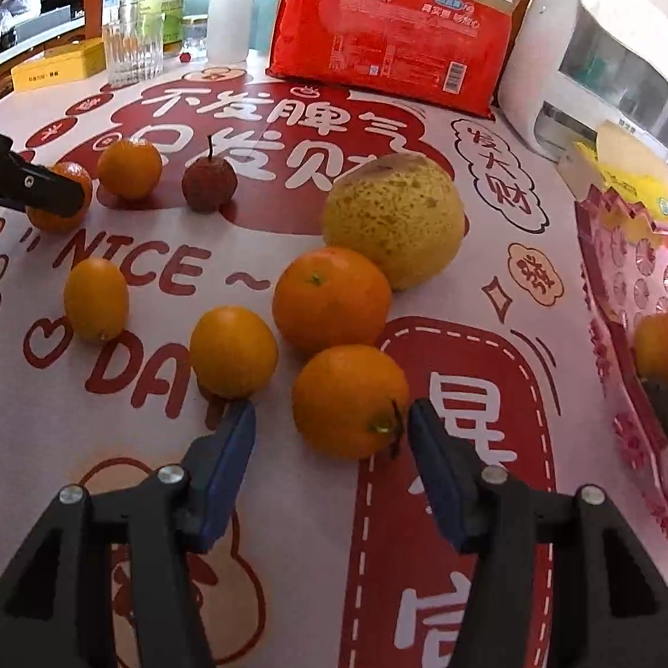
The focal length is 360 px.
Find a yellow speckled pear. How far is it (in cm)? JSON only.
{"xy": [399, 210], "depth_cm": 13.6}
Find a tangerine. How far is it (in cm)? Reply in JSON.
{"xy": [350, 396], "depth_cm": 10.4}
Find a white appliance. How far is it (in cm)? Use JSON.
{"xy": [589, 74], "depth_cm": 25.5}
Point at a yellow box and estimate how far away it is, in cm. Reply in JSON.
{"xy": [76, 61], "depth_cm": 30.7}
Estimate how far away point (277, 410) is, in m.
0.13
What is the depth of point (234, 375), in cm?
11.3
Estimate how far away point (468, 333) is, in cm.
17.1
